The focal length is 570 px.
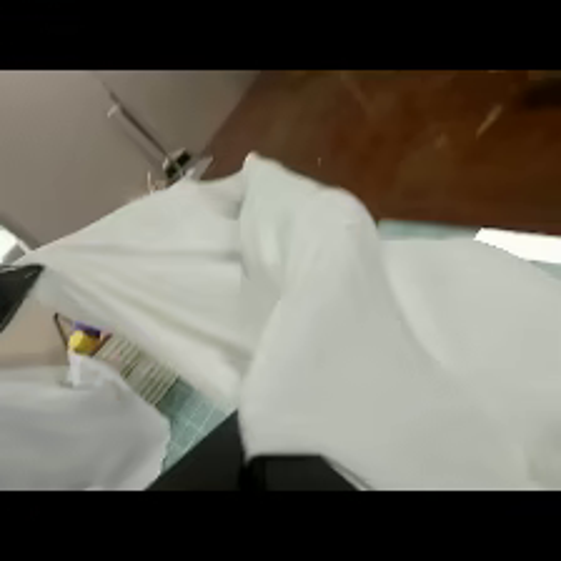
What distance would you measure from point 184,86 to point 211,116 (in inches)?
4.87

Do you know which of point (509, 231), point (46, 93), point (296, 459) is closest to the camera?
point (296, 459)

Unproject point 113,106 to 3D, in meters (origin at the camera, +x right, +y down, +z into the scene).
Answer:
(-0.389, -0.617, 1.726)

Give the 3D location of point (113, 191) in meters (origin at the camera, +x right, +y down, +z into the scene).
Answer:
(-0.412, -0.382, 1.824)

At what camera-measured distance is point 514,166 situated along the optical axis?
0.771 m

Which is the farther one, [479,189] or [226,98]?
[226,98]

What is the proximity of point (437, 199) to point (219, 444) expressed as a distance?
77.7cm

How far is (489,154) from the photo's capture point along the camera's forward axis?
822 mm

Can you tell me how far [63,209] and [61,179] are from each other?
0.092 meters

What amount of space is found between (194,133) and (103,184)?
1.077 feet

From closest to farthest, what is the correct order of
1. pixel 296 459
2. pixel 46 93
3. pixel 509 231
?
pixel 296 459
pixel 509 231
pixel 46 93

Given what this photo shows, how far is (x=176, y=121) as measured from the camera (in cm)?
180.8

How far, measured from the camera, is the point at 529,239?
67.6cm

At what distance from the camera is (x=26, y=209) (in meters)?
1.751

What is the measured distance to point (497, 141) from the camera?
0.828 meters

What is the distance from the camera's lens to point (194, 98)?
5.888 feet

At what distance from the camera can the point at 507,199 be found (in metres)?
0.747

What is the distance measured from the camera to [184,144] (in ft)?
6.037

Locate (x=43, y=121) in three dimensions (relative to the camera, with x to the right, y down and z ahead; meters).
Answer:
(-0.582, -0.555, 1.677)

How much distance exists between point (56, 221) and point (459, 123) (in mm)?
1279

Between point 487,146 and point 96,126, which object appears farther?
point 96,126

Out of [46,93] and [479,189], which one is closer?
[479,189]

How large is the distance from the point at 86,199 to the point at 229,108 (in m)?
0.538
